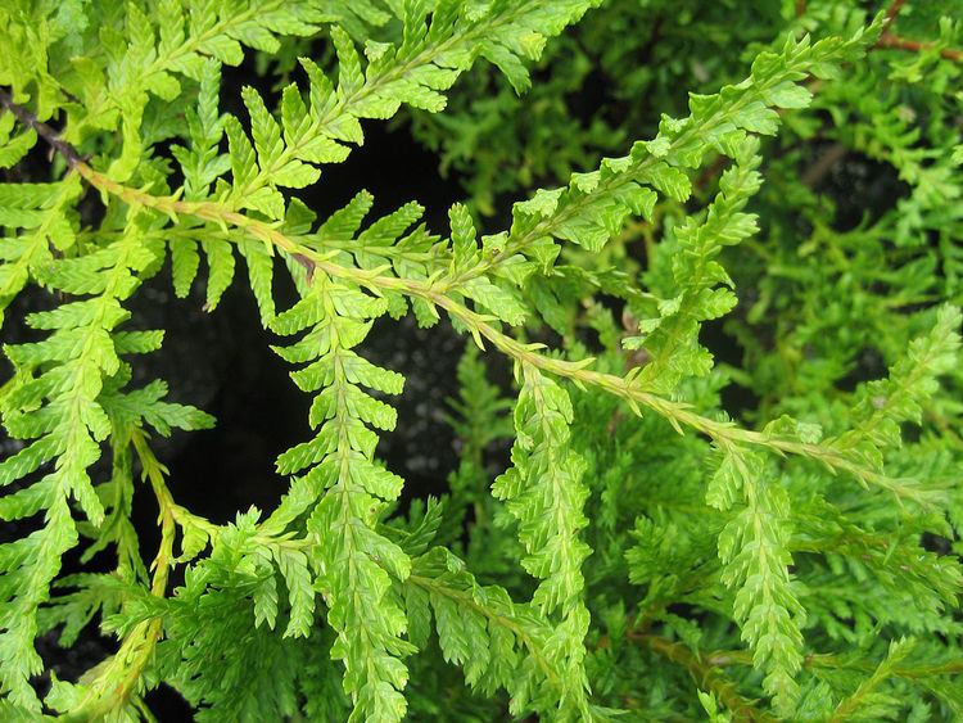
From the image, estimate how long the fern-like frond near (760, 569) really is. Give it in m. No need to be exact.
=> about 0.04 meters
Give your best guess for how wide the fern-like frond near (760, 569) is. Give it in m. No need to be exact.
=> about 0.01 meters
